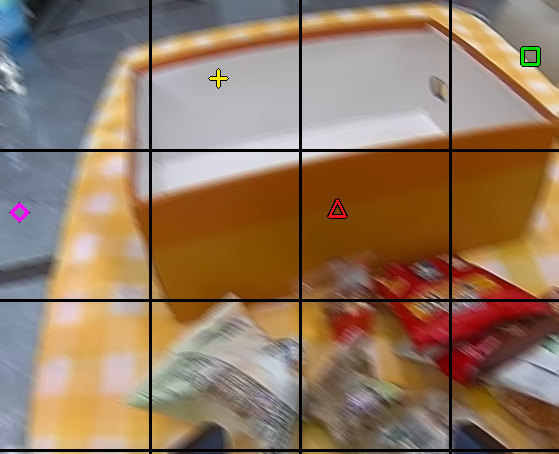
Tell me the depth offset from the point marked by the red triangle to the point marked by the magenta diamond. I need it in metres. approximately 0.865 m
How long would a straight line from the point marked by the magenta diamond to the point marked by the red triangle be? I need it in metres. approximately 1.111 m
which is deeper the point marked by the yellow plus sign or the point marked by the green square the point marked by the green square
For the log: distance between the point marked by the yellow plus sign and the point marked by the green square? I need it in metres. approximately 0.675 m
